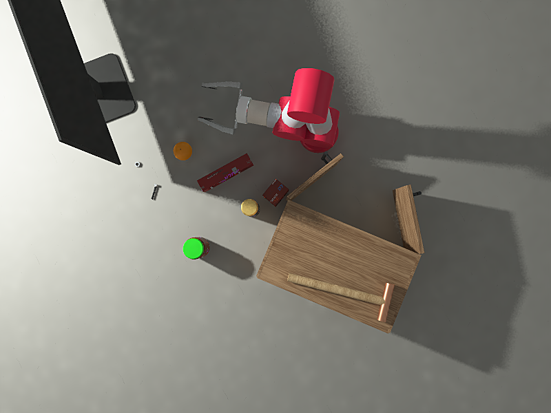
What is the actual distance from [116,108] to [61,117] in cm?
46.8

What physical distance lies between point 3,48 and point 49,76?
648mm

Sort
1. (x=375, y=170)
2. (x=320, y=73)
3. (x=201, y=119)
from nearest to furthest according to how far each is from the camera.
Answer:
1. (x=320, y=73)
2. (x=201, y=119)
3. (x=375, y=170)

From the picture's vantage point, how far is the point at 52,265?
1469mm

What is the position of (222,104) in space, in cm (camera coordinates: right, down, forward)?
(-18.0, -35.0, 149.1)

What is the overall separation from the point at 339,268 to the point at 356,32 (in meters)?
0.814

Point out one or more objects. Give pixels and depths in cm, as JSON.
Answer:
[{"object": "box", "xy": [225, 173], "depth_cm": 144.1}, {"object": "jar", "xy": [196, 248], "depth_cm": 135.3}, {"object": "monitor", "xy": [73, 79], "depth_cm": 121.7}, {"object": "can", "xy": [250, 208], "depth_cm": 133.7}]

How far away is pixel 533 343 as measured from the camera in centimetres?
143.7

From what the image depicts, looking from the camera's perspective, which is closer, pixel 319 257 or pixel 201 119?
pixel 319 257

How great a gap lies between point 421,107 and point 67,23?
117.8 cm

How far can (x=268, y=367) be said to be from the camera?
1.443m

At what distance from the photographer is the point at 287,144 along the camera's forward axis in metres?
1.481

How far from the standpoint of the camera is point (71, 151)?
148.9 centimetres

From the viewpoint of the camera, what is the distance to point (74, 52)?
1316 millimetres

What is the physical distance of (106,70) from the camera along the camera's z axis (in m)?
1.492

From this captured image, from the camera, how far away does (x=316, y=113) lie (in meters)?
1.054

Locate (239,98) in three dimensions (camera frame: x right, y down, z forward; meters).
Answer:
(-0.112, -0.333, 1.346)

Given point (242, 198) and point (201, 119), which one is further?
point (242, 198)
